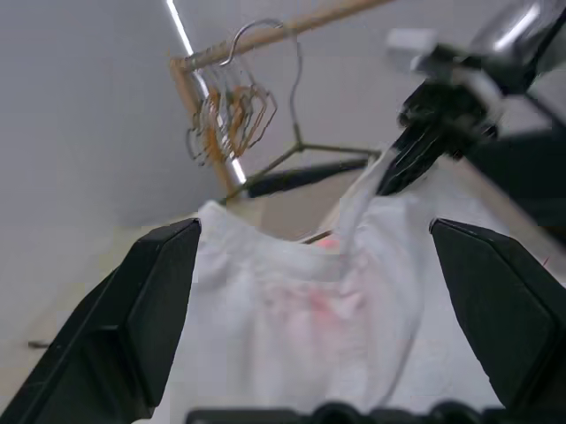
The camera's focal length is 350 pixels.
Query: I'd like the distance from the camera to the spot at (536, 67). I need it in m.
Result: approx. 0.285 meters
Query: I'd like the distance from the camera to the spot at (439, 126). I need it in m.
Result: approx. 0.287 meters
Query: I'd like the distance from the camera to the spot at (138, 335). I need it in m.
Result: approx. 0.064 meters
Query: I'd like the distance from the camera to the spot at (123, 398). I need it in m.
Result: approx. 0.066 meters
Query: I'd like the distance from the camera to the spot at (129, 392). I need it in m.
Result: approx. 0.068 meters
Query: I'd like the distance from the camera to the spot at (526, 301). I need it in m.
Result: approx. 0.068 meters
